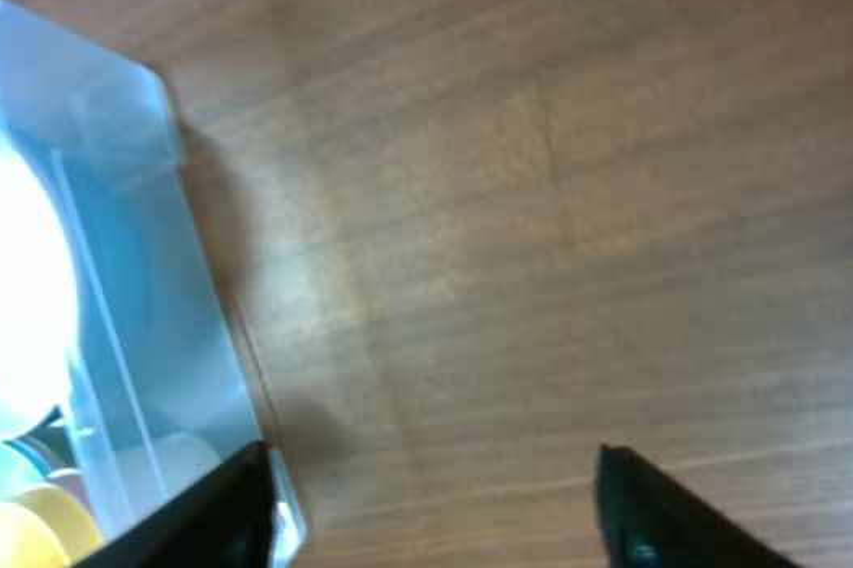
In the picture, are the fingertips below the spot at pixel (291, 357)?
yes
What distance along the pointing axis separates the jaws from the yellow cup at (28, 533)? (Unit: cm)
10.0 cm
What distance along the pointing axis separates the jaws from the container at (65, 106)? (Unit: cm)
21.2 cm
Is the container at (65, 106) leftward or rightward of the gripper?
left
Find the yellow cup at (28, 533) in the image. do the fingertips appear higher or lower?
higher
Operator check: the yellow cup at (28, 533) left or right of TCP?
left
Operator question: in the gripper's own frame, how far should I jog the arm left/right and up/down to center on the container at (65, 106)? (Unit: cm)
left: 20.3 cm and up: 3.7 cm
